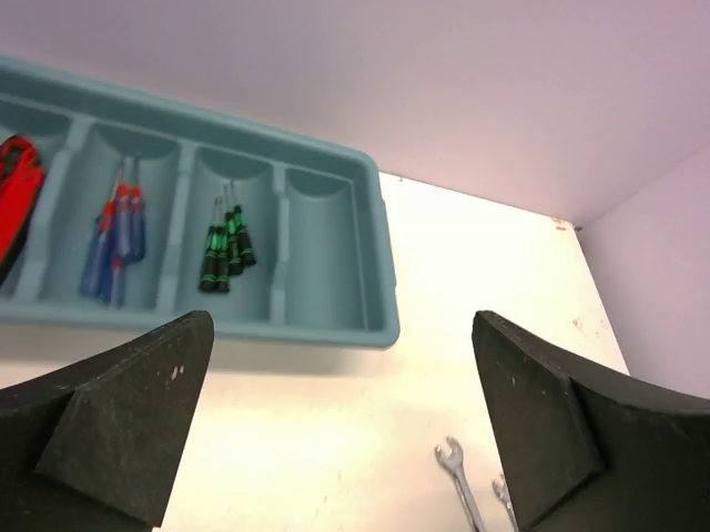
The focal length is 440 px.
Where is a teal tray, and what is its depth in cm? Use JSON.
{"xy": [318, 287], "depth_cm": 57.3}
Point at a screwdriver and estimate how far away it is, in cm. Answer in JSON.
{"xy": [245, 246], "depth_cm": 54.2}
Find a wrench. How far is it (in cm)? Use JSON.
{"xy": [452, 462], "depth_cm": 54.3}
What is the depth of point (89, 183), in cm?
49.2
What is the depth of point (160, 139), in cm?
53.4
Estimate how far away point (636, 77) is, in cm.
61.8
